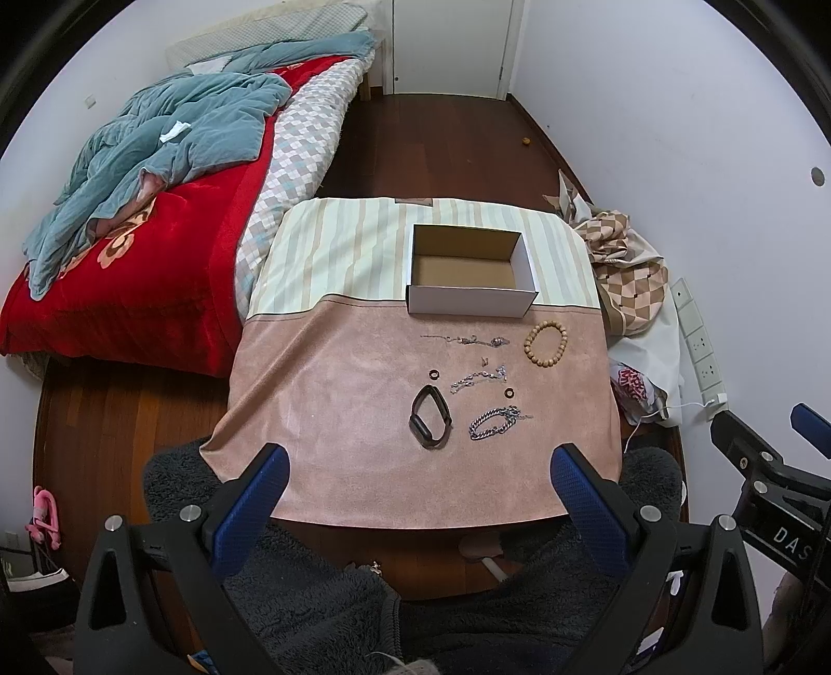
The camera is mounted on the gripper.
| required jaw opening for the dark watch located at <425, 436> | 2.2 inches |
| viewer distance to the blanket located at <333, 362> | 17.1 inches |
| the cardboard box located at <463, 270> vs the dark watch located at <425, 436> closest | the dark watch |
